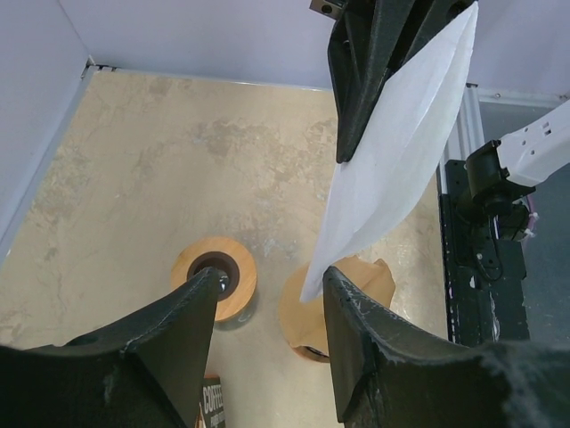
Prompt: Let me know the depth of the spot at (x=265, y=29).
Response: around 64.7 cm

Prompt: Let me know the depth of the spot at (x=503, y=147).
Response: around 45.8 cm

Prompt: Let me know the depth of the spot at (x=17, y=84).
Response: around 58.3 cm

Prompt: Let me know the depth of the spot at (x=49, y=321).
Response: around 51.1 cm

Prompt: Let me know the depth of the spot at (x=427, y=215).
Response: around 59.7 cm

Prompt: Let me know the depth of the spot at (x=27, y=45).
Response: around 59.7 cm

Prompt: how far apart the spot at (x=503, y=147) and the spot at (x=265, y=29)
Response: around 46.0 cm

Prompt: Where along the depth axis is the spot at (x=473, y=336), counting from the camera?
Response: around 50.8 cm

